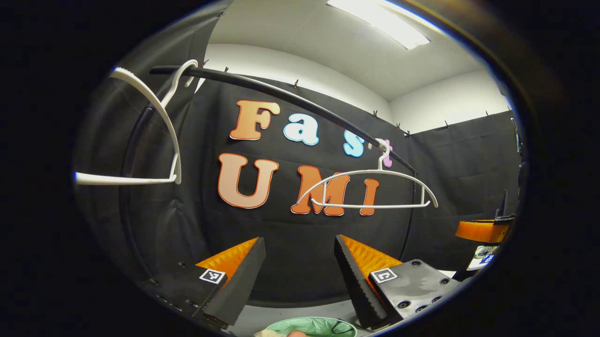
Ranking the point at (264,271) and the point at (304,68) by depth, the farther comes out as the point at (304,68).
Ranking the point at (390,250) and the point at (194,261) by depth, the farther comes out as the point at (390,250).
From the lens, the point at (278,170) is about 78cm away.
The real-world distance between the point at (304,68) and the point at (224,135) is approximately 148cm.
